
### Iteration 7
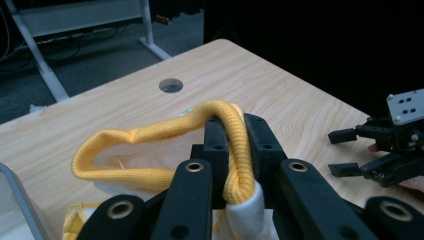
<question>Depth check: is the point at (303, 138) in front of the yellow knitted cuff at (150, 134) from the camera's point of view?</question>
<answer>no</answer>

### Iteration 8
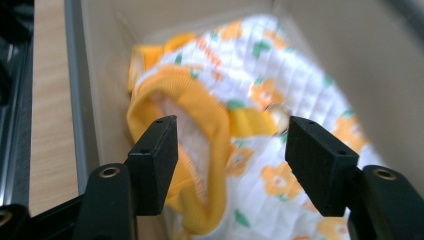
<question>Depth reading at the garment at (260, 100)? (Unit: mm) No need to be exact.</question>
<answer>172 mm</answer>
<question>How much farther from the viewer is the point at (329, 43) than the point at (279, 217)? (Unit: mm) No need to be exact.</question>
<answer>45 mm</answer>
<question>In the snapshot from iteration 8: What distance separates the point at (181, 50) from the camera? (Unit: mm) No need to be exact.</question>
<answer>173 mm</answer>
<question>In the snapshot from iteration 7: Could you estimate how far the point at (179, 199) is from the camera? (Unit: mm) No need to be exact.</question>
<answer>58 mm</answer>
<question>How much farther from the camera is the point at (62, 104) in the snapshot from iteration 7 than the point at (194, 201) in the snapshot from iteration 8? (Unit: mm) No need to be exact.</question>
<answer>245 mm</answer>
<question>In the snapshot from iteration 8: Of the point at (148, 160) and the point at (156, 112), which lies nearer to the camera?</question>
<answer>the point at (148, 160)</answer>
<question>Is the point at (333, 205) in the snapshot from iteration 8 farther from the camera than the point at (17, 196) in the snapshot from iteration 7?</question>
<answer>no</answer>
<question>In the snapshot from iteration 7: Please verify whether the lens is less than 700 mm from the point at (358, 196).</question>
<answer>yes</answer>
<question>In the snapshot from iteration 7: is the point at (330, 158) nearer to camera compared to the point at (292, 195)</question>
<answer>no</answer>
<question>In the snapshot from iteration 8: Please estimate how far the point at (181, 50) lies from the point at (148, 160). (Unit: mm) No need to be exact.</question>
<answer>126 mm</answer>
